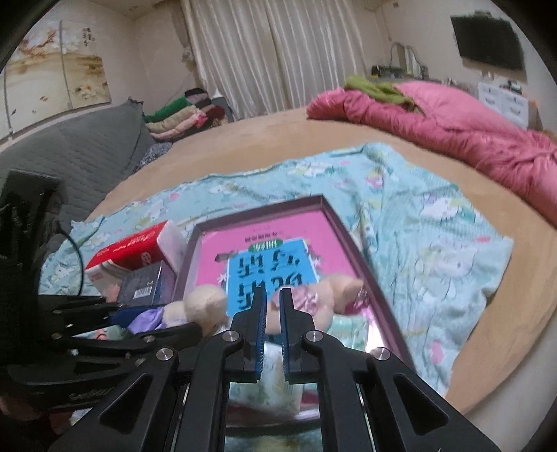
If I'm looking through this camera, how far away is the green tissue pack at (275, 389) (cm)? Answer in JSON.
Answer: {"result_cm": 12.1}
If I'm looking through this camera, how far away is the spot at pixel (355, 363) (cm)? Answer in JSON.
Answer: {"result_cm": 6.5}
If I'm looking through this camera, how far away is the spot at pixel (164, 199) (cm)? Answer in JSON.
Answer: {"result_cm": 56.8}
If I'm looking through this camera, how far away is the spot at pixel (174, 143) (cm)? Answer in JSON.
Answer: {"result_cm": 158.1}
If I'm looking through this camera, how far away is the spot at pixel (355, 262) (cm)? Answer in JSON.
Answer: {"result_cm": 24.5}
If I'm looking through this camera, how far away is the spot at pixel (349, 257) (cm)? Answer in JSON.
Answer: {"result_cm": 26.1}
